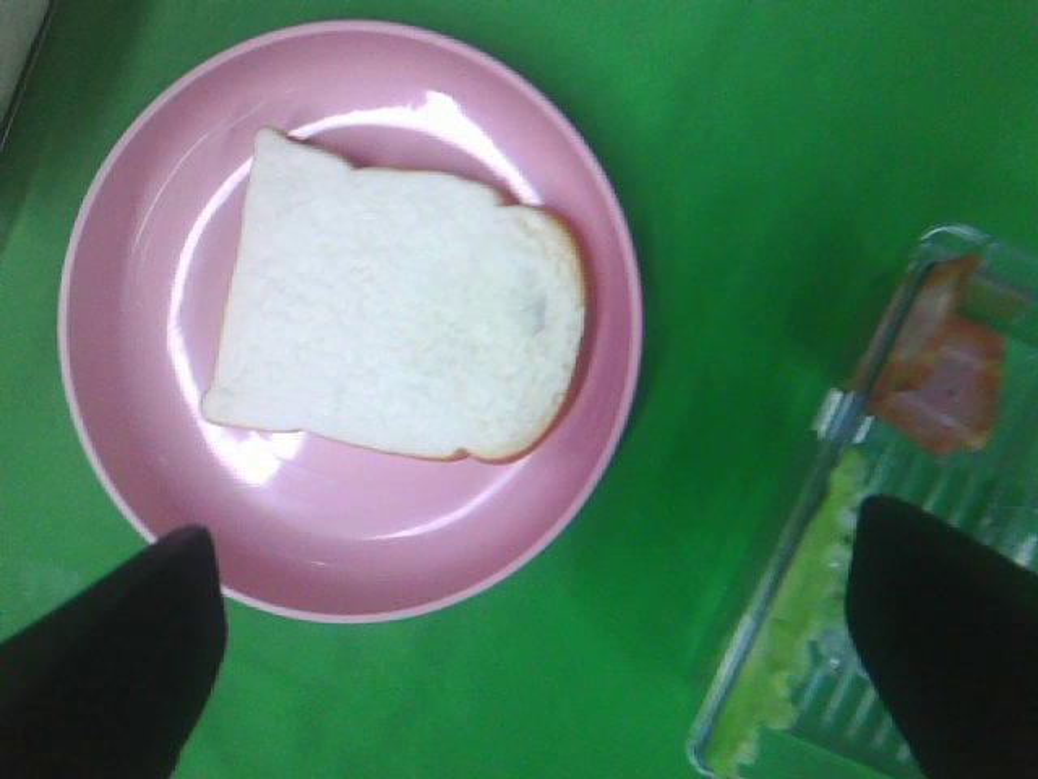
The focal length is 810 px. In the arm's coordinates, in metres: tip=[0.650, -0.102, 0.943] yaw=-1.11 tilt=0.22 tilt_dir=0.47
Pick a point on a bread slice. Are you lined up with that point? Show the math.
Bread slice: at (406, 312)
Where the gripper would land: (508, 379)
Offset right in the picture ≈ -0.036 m
Offset up in the picture ≈ 0.024 m
Picture right, in the arm's axes = (cos(yaw), sin(yaw)) = (cos(-1.11), sin(-1.11)) = (0.445, -0.896)
Picture up, in the arm's axes = (-sin(yaw), cos(yaw)) = (0.896, 0.445)
Move = offset right × picture right + offset up × picture up = -0.036 × (0.445, -0.896) + 0.024 × (0.896, 0.445) = (0.005, 0.043) m
New position = tip + move = (0.650, -0.102) + (0.005, 0.043) = (0.655, -0.059) m
Distance to move = √(0.005² + 0.043²) = 0.043 m
Lined up (within 0.02 m)? 0.043 ≥ 0.02, so no
